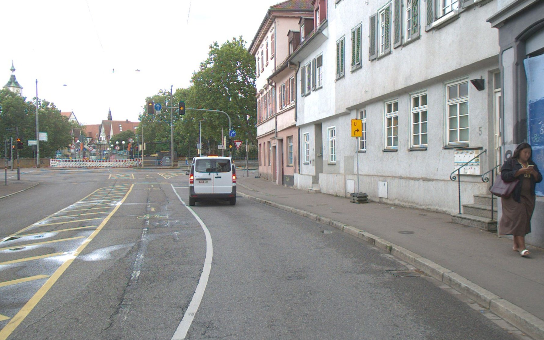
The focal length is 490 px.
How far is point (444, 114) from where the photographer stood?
13.4 m

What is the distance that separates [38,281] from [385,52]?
13258 millimetres

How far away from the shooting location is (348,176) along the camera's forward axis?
20.5 metres

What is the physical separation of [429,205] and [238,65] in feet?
194

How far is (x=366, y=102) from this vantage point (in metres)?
18.3

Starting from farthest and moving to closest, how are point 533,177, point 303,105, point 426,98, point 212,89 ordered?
point 212,89 → point 303,105 → point 426,98 → point 533,177

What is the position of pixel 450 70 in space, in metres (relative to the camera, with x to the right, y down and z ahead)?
(4.62, -2.46, 12.60)

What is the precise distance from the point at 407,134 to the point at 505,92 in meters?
6.59

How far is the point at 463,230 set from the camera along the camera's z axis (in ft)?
33.2

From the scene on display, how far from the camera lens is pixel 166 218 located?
1503 centimetres

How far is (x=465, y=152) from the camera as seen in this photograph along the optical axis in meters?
12.3

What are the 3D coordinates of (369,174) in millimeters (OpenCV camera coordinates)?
(3710, 152, 18630)

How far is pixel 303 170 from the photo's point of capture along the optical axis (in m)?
28.4

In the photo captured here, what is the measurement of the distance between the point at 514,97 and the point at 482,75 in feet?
10.5

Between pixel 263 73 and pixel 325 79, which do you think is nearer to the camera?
pixel 325 79

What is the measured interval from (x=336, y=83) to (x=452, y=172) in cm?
972

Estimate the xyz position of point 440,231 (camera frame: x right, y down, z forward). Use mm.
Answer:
(3539, 1227, 10234)

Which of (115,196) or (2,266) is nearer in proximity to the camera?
(2,266)

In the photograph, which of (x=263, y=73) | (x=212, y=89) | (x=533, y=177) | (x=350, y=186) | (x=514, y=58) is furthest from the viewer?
(x=212, y=89)

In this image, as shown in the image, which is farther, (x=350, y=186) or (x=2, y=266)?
(x=350, y=186)

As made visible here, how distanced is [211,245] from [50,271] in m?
3.07

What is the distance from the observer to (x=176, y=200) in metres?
22.5

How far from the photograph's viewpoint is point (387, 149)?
17296mm
